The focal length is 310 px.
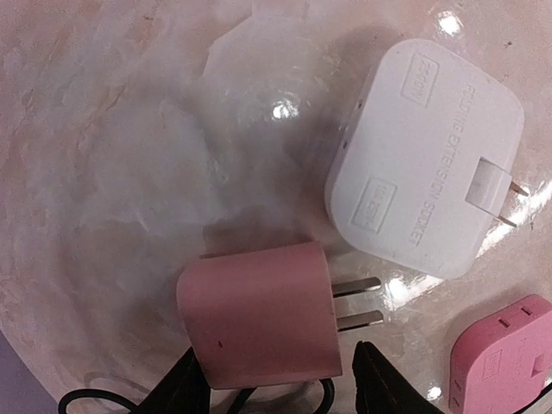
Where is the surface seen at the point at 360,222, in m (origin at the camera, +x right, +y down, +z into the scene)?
(0.023, 0.004, 0.082)

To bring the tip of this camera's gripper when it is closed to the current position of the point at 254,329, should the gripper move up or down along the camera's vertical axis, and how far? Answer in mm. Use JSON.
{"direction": "up", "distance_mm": 18}

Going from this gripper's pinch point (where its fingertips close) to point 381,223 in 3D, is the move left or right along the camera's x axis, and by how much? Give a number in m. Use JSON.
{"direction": "right", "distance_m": 0.028}

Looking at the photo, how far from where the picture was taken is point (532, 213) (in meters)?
0.094

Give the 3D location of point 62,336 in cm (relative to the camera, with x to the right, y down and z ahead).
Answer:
(-10.7, 6.4, 11.6)

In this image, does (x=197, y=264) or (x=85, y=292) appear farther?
(x=85, y=292)

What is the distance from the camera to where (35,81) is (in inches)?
3.62

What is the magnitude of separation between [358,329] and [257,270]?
0.053 meters

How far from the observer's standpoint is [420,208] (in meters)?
0.080

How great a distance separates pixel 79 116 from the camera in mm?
95

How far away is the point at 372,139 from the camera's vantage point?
77mm

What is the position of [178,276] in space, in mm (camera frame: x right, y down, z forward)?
(-36, 25, 105)

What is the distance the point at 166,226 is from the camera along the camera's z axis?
101mm

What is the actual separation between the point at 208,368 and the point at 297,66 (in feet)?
0.317

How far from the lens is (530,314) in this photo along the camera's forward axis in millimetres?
91

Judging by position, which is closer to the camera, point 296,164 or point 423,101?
point 423,101

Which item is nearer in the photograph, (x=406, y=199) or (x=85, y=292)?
(x=406, y=199)

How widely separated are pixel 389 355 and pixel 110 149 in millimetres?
133

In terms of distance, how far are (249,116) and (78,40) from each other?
3.06 inches

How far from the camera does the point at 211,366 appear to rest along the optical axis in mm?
80

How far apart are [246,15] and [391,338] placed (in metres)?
0.128

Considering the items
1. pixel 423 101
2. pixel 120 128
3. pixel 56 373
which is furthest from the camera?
pixel 56 373

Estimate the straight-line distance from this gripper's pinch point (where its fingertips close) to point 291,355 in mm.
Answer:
20

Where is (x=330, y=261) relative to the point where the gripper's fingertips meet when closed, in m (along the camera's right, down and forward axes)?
(0.017, -0.032, 0.007)

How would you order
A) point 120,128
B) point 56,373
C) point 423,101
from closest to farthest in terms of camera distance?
point 423,101 → point 120,128 → point 56,373

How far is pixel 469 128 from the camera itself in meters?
0.075

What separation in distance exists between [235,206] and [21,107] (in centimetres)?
10.7
